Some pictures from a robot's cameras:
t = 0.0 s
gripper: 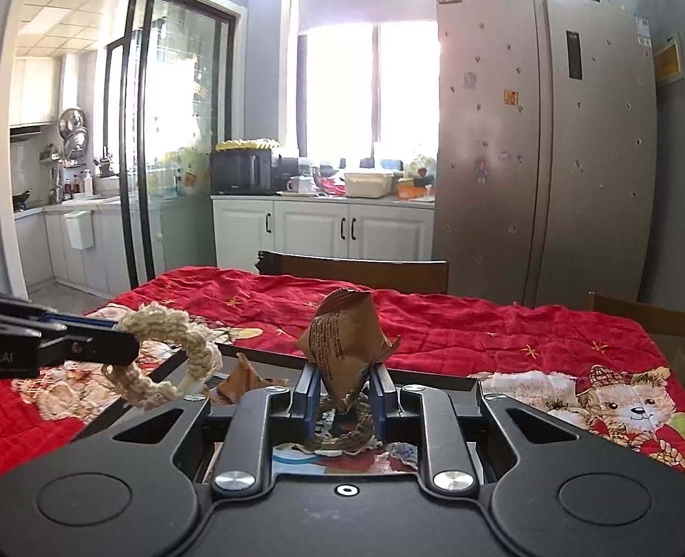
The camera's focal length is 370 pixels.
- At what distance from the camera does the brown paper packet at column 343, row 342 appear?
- About 143 mm from the camera.
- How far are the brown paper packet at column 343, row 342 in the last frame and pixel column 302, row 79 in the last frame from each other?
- The distance is about 2528 mm.
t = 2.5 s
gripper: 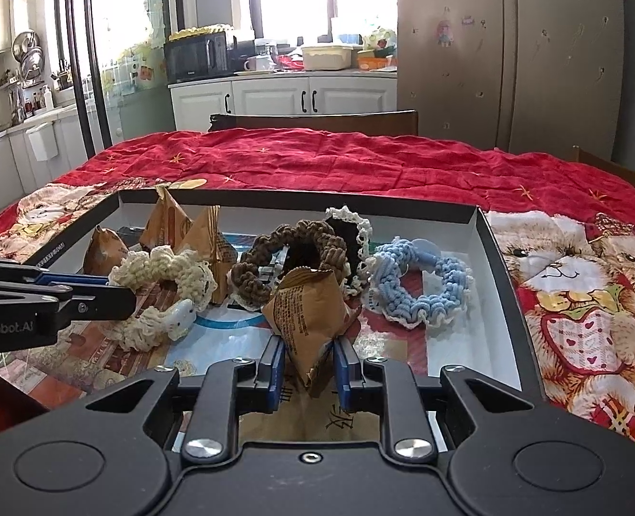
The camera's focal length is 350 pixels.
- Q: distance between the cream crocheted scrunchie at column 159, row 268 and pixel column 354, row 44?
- Roughly 1913 mm in a straight line.
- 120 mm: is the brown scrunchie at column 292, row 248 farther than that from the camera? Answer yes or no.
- yes
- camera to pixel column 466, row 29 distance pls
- Estimated at 987 mm.
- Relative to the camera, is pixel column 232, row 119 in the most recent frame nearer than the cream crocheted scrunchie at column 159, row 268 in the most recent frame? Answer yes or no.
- no
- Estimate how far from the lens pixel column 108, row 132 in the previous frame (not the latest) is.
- 2994 mm from the camera.
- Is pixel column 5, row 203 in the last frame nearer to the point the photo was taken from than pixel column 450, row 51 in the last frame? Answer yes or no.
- no
